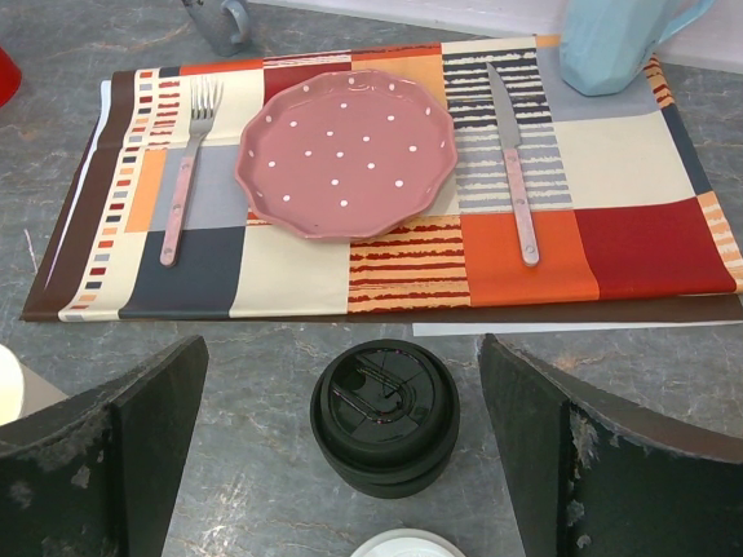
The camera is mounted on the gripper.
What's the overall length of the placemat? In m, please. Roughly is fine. 0.57
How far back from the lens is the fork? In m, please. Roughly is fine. 0.53
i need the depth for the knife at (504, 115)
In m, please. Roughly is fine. 0.47
